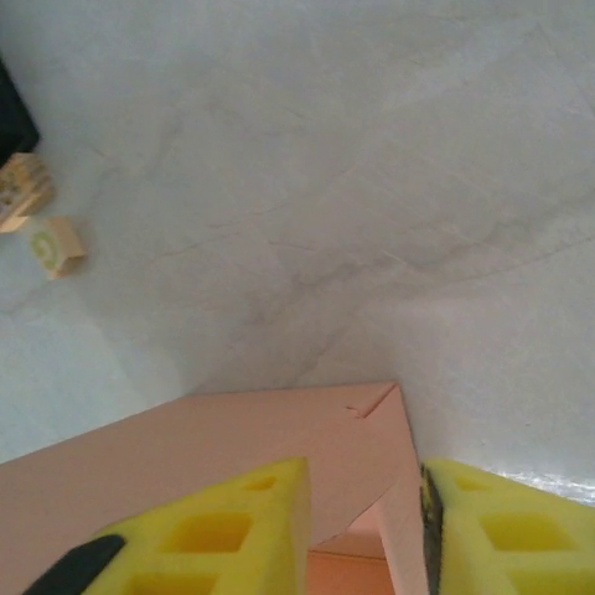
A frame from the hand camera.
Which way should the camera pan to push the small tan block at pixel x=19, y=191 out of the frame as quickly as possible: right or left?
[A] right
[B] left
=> [A]
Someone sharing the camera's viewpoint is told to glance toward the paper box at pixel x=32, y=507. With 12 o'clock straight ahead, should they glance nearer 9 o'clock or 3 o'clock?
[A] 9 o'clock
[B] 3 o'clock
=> [A]
